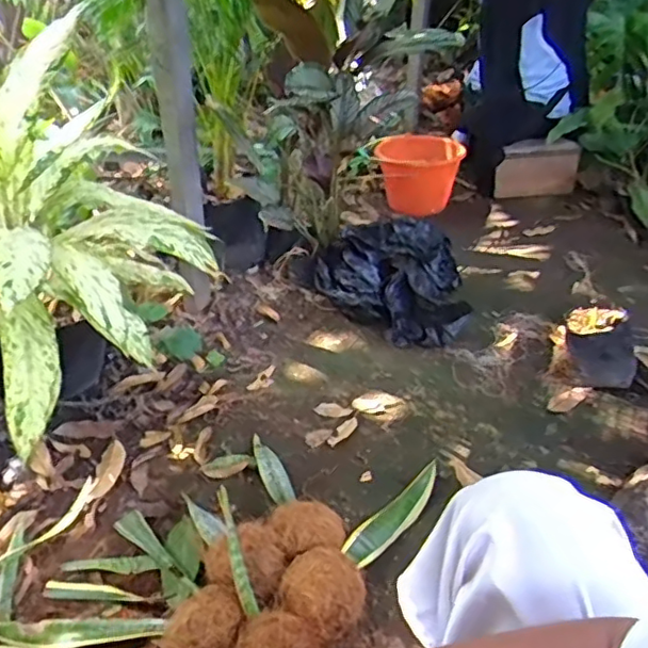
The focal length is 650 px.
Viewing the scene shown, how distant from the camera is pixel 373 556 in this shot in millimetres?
980

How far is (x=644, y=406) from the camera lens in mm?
1210

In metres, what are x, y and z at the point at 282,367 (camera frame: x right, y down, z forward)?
(-0.089, 0.094, 1.406)

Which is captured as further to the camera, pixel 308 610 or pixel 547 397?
pixel 547 397

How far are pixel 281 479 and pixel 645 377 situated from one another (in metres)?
0.733

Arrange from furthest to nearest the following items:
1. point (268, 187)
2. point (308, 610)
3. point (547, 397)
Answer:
point (268, 187), point (547, 397), point (308, 610)

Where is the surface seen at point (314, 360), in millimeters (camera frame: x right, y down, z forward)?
(-20, 81, 1418)

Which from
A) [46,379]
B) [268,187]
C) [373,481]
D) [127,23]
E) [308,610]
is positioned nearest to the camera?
[308,610]

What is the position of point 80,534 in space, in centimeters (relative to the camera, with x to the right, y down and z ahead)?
(-40.6, 35.1, 107.8)

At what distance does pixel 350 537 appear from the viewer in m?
0.979

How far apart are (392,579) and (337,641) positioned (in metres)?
0.149

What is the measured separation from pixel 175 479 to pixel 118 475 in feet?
0.339

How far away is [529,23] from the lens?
69.15 inches

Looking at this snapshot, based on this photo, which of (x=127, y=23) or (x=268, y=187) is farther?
(x=127, y=23)

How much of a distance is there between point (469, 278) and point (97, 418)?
92.6 cm

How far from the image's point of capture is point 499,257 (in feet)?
5.595

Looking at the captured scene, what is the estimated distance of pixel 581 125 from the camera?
184.5cm

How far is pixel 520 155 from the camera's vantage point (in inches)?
72.99

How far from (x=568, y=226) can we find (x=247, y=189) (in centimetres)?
87.8

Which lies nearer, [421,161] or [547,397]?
[547,397]

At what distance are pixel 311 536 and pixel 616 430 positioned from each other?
1.985 ft

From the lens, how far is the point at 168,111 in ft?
4.152

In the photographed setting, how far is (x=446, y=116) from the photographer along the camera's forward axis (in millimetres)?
2495
